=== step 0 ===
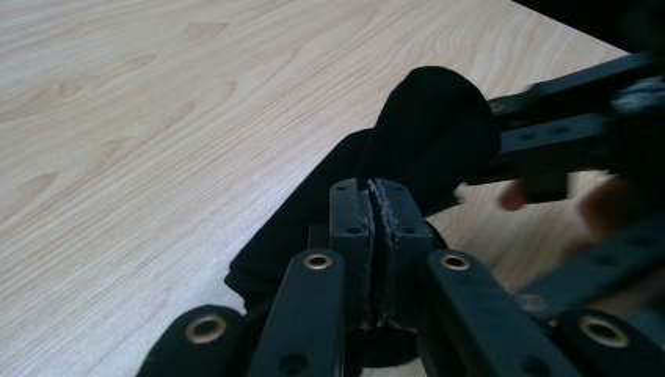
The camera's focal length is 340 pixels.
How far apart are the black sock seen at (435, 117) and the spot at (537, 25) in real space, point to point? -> 14.2 inches
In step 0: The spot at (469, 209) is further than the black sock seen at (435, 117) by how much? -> 3.9 inches
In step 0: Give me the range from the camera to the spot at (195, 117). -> 8.3 inches
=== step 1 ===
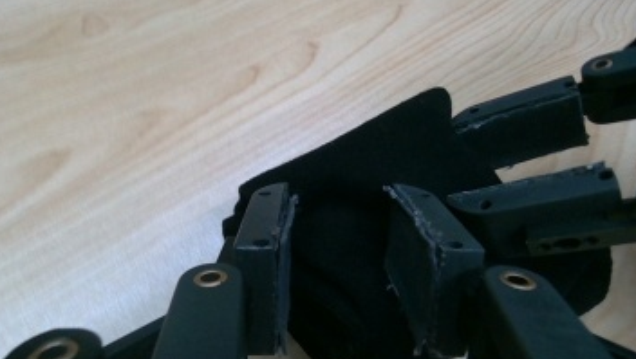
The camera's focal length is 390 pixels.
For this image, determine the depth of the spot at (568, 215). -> 3.3 inches
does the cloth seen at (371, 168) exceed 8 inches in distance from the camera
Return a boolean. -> false
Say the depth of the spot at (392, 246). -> 3.8 inches
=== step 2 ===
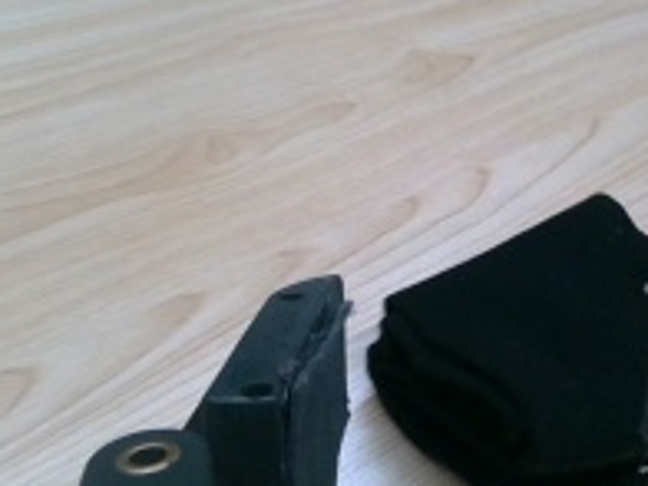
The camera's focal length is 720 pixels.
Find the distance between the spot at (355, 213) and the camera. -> 10.0 inches
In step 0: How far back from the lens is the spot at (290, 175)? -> 7.6 inches
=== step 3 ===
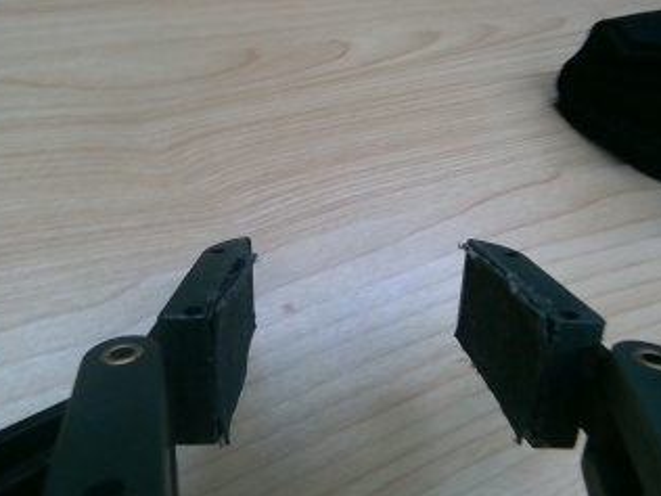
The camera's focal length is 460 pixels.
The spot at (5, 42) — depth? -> 6.5 inches
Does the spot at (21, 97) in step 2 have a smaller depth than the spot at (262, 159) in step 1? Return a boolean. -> false
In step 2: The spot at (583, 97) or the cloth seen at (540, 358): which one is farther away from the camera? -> the spot at (583, 97)
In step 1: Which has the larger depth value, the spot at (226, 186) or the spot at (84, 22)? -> the spot at (84, 22)
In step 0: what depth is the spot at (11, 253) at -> 5.7 inches
